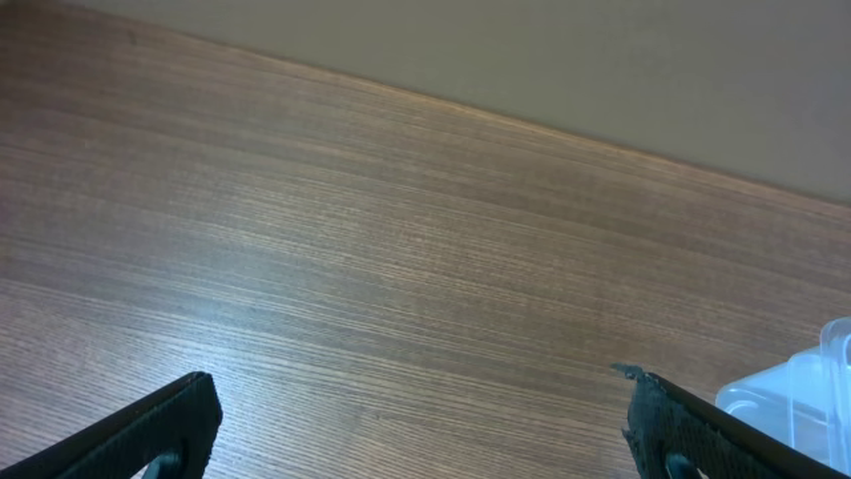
The container at (790, 399) is the target. How far do I shift sideways and vertically to align? Report lengths in cm. Answer: Move 23.9 cm right and 14.4 cm down.
how far forward must the claw go to be level with the container at (790, 399)
Report lengths in cm. Answer: Close to 13.5 cm.
